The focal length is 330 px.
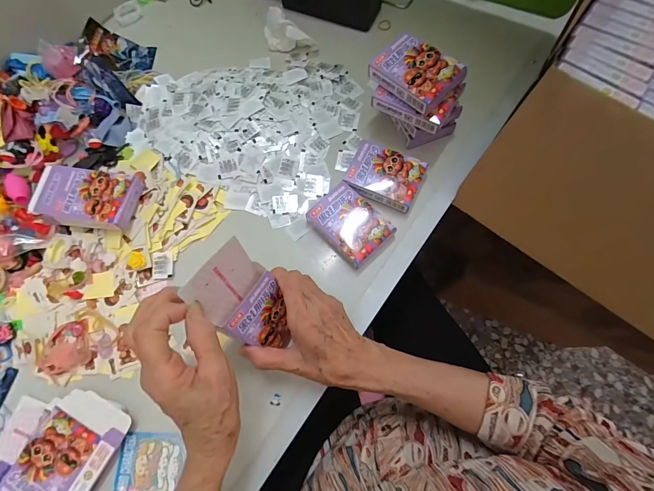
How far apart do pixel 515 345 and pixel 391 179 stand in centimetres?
80.8

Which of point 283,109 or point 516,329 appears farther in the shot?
point 516,329

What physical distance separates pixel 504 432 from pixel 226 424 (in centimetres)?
25.3

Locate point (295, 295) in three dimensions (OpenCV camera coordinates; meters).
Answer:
(-0.030, 0.047, 0.313)

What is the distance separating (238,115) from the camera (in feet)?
1.429

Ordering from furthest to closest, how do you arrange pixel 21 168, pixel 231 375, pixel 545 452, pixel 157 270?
pixel 21 168 > pixel 157 270 > pixel 545 452 > pixel 231 375

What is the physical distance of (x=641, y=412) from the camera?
900mm

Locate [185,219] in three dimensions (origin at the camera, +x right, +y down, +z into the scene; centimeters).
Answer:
(-18.0, -3.4, 42.1)

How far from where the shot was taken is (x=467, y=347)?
0.538 metres

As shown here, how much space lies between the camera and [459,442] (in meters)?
0.354

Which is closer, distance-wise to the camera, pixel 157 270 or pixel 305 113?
pixel 157 270

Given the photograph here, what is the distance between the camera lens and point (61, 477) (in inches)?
13.19

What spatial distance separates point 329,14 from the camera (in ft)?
1.698

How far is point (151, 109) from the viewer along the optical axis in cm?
47.0

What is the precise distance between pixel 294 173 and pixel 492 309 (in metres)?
0.892

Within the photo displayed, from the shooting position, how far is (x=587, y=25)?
36.5 centimetres

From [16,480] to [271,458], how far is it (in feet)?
0.834

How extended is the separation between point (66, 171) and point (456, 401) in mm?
518

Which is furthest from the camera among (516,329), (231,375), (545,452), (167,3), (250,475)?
(516,329)

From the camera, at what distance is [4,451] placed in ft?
1.173

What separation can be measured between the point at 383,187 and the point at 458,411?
0.255 meters

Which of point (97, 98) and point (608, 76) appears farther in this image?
point (97, 98)

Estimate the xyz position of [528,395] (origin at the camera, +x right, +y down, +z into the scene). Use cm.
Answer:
(19.4, 14.4, 32.0)
